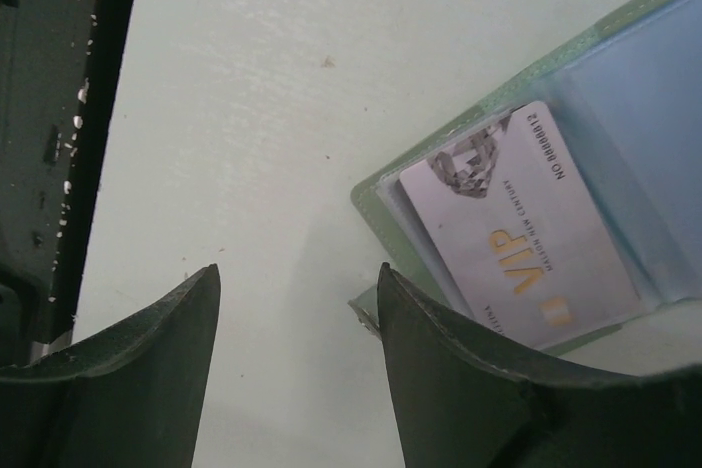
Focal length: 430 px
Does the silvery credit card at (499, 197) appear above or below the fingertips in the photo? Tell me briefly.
In the photo, the silvery credit card at (499, 197) is above the fingertips.
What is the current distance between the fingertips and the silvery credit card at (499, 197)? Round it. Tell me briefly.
8 cm from the fingertips.
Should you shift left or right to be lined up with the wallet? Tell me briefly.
My answer: right.
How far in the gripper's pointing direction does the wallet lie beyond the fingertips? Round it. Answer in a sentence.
I'd say 5 cm.
